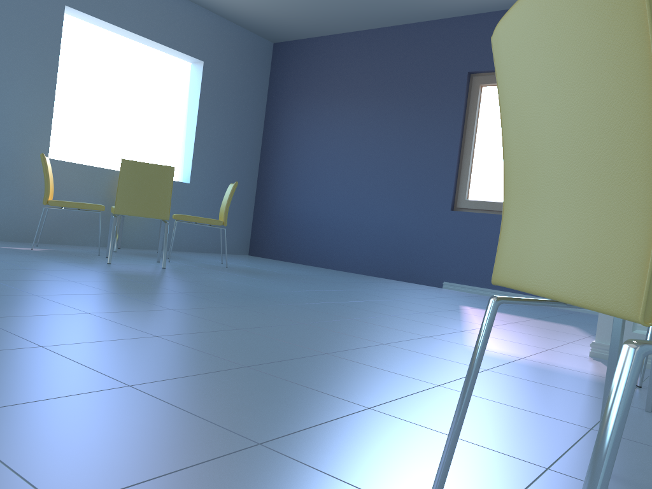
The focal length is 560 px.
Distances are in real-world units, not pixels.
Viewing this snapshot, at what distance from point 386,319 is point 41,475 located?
203 centimetres

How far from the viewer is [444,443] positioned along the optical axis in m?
1.10

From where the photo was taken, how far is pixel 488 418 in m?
1.29

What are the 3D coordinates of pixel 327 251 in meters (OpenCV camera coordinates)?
(0.02, 0.07, 5.95)

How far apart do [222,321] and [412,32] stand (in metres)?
4.29

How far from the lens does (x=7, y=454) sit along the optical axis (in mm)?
825

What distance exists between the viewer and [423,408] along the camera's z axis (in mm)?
1311

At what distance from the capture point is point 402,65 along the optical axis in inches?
218

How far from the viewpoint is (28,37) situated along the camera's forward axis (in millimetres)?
4455

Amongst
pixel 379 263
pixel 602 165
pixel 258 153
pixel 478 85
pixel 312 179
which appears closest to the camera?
pixel 602 165

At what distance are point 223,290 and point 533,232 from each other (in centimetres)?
250

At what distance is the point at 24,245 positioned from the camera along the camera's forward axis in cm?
434

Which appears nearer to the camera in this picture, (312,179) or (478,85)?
(478,85)

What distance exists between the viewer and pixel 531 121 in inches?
27.9

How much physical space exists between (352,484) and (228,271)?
11.3 feet

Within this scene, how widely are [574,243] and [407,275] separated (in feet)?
15.7

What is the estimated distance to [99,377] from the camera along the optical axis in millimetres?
1244

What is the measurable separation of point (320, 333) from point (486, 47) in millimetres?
3857

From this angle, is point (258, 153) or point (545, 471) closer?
point (545, 471)

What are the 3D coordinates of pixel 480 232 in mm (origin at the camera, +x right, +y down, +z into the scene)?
(1357, -109, 4962)

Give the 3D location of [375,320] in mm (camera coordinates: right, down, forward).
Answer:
(229, 353, 2622)

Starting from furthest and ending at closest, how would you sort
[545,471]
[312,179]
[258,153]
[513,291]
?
1. [258,153]
2. [312,179]
3. [513,291]
4. [545,471]
